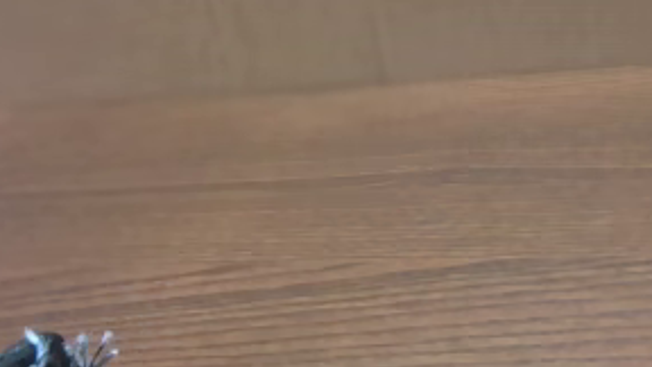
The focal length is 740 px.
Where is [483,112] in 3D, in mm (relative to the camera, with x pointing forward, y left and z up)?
(567, -124, 56)

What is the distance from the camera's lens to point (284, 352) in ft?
1.27

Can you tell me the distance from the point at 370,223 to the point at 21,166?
13.17 inches

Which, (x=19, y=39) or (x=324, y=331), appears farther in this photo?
(x=19, y=39)

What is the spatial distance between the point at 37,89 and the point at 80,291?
35.9 cm

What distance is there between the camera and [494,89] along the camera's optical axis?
59.6 centimetres

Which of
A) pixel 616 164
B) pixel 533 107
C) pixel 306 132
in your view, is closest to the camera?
pixel 616 164

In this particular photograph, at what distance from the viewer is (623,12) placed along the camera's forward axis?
56.2cm

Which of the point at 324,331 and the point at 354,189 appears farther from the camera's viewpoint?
the point at 354,189

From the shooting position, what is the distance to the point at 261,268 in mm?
453

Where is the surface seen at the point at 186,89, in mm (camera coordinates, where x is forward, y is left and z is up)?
(722, 128, 90)

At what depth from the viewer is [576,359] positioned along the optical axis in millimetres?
333

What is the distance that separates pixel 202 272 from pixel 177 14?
30.7 cm

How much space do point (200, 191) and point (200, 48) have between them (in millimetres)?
192

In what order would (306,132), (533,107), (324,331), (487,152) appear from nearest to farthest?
(324,331) → (487,152) → (533,107) → (306,132)

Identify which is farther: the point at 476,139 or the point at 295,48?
the point at 295,48

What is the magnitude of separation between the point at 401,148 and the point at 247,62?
0.687 ft

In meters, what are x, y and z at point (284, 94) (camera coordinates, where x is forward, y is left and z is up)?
(0.682, 0.036, 0.082)

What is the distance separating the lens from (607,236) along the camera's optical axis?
1.310ft

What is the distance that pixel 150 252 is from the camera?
496 mm

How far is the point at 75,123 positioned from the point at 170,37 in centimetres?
11.6

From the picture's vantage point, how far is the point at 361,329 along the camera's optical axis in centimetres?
38.7

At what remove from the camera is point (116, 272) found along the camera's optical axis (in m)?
0.48
